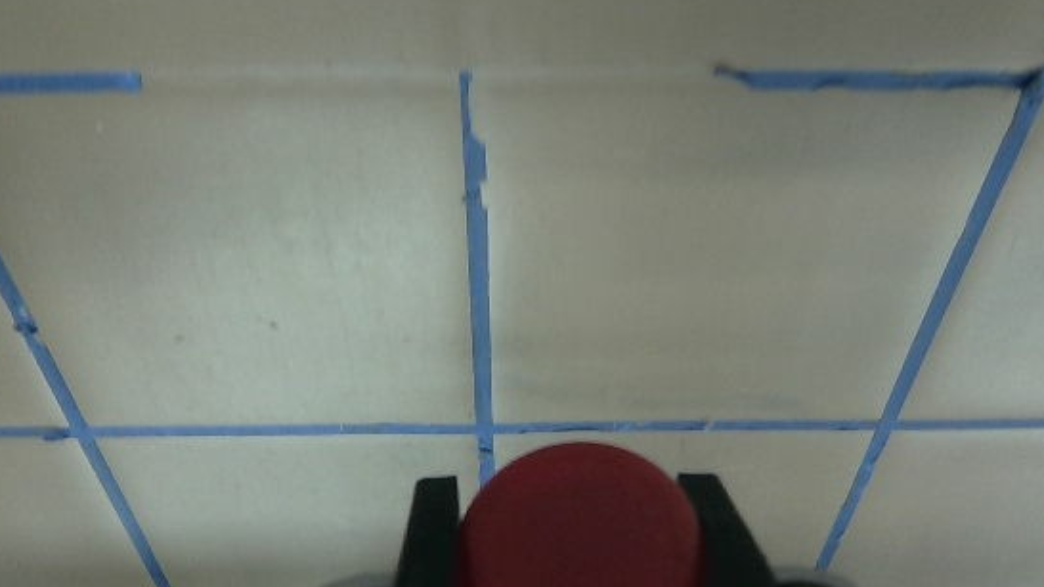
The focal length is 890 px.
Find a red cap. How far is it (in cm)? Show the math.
Location: (582, 568)
Opposite edges: (461, 553), (698, 553)
Span in the image = 698 - 461 = 237 px
Real span: about 3.4 cm
Distance = focal length * real span / span in the image = 890 * 3.4 / 237 = 12.8 cm
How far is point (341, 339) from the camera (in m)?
0.474
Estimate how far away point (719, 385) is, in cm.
50.2
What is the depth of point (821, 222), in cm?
42.3
